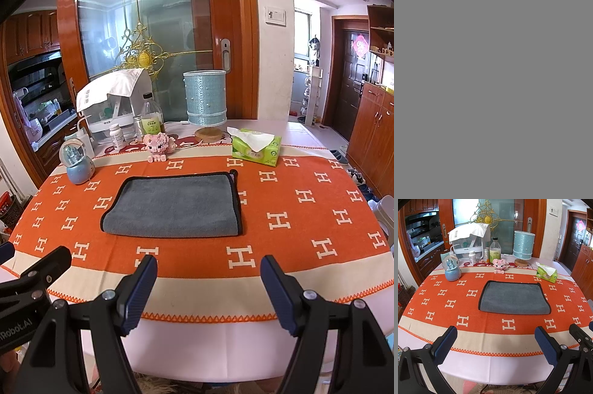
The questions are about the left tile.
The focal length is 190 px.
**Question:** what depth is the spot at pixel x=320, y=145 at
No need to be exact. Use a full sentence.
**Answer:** The spot at pixel x=320, y=145 appears at a camera distance of 578 mm.

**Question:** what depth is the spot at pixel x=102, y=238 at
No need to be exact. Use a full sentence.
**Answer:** The spot at pixel x=102, y=238 appears at a camera distance of 371 mm.

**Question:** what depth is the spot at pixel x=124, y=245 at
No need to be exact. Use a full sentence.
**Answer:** The spot at pixel x=124, y=245 appears at a camera distance of 351 mm.

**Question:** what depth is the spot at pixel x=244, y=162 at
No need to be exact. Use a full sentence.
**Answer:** The spot at pixel x=244, y=162 appears at a camera distance of 520 mm.

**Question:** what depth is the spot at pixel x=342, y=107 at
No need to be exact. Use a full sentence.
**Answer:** The spot at pixel x=342, y=107 appears at a camera distance of 2070 mm.

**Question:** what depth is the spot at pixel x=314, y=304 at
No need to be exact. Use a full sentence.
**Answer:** The spot at pixel x=314, y=304 appears at a camera distance of 64 mm.

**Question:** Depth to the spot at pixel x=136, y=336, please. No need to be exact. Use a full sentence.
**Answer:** In camera coordinates, the spot at pixel x=136, y=336 has a depth of 222 mm.

